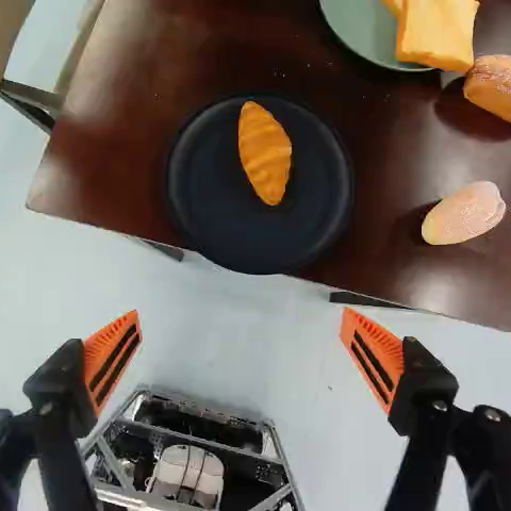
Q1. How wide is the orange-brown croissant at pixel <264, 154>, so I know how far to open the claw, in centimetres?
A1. approx. 6.3 centimetres

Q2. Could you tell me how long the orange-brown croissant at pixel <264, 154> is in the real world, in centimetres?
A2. approx. 11.6 centimetres

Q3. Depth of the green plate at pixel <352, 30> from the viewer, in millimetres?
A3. approx. 377 millimetres

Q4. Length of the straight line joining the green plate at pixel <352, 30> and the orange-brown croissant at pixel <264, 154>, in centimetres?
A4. approx. 27.3 centimetres

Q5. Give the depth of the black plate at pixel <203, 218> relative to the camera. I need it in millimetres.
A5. approx. 336 millimetres

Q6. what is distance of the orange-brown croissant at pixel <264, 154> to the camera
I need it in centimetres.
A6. approx. 30.4 centimetres

